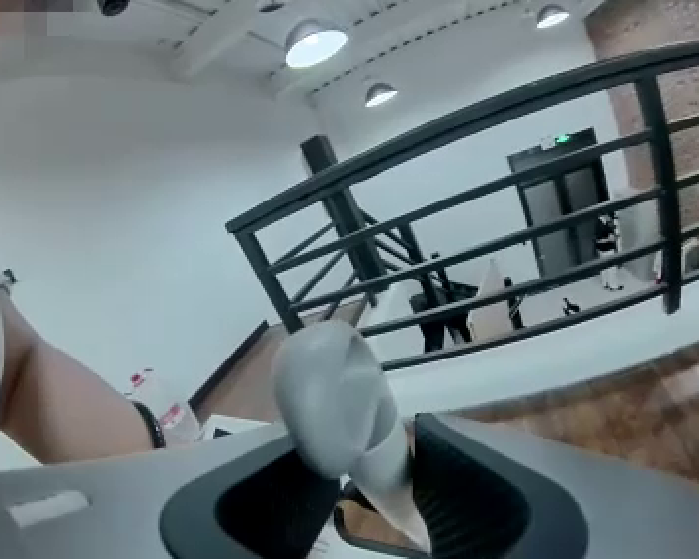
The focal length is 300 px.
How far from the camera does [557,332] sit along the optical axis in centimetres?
100.3

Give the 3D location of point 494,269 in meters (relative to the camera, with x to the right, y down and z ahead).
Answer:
(2.488, -0.162, 4.761)

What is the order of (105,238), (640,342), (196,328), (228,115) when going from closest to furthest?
1. (640,342)
2. (105,238)
3. (196,328)
4. (228,115)

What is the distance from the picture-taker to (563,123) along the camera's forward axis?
419.9 cm

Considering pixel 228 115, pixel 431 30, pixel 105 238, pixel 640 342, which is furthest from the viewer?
pixel 431 30

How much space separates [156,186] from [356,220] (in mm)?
1630

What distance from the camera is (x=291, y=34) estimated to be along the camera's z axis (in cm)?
180.3

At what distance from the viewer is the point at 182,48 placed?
2.29 m

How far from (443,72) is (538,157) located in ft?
7.65

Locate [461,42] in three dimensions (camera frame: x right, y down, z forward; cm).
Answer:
(171.7, -378.7, 377.1)

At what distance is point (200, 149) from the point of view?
259.7 centimetres

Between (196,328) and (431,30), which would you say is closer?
(196,328)

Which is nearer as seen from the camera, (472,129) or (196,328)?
(472,129)

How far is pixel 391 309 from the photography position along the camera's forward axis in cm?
199.6

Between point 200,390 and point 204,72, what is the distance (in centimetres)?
321.2

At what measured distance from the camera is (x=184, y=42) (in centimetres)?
226.1

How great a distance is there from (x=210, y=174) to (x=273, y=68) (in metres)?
2.15

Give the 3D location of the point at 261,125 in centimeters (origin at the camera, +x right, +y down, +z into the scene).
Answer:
(-115.4, -196.6, 352.7)

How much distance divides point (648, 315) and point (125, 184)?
3077 millimetres

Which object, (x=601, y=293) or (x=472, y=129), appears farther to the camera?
(x=601, y=293)

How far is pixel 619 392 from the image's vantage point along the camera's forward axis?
29.35 inches

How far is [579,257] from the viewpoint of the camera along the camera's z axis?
5.02 meters

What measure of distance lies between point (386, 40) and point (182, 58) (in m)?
2.86
